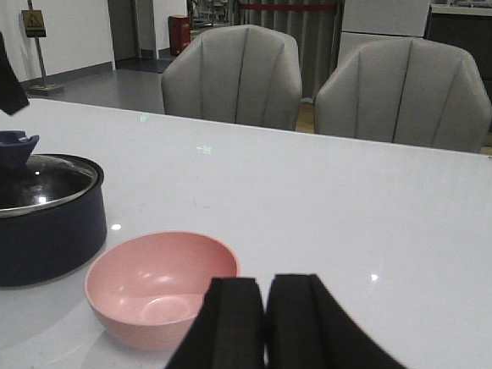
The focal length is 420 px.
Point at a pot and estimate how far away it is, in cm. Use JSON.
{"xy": [46, 212], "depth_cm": 40.4}
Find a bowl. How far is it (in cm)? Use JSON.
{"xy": [147, 285], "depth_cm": 40.8}
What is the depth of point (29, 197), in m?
0.409
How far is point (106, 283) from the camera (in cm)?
38.0
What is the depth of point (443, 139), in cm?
117.2
